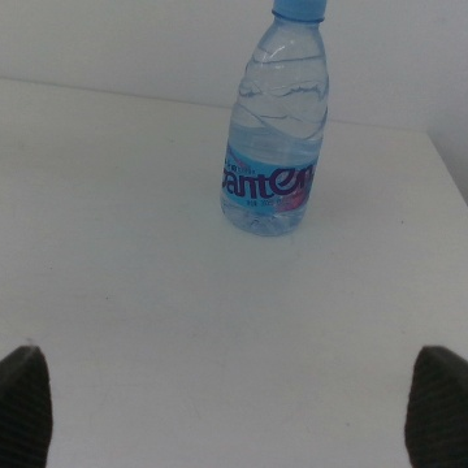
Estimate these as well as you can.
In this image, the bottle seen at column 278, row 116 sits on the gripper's right.
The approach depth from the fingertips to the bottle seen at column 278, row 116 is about 0.289 metres.
